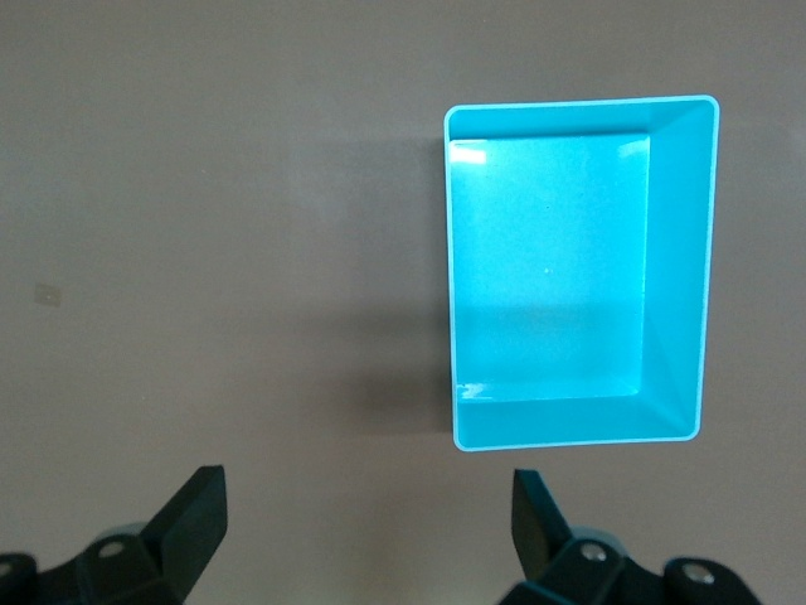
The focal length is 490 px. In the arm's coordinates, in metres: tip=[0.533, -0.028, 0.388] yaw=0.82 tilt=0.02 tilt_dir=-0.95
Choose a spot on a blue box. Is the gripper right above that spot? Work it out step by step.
Blue box: at (680, 266)
Spot straight below the gripper: (394, 310)
Error right in the picture ≈ 0.289 m
Error up in the picture ≈ 0.049 m
Picture right, in the arm's axes = (cos(yaw), sin(yaw)) = (cos(0.82), sin(0.82)) = (0.682, 0.731)
Picture up, in the arm's axes = (-sin(yaw), cos(yaw)) = (-0.731, 0.682)
Move = error right × picture right + error up × picture up = 0.289 × (0.682, 0.731) + 0.049 × (-0.731, 0.682) = (0.161, 0.245) m
Target = tip + move = (0.533, -0.028) + (0.161, 0.245) = (0.694, 0.217) m
Length of the move = √(0.161² + 0.245²) = 0.293 m
Lined up (within 0.02 m)? 0.293 ≥ 0.02, so no
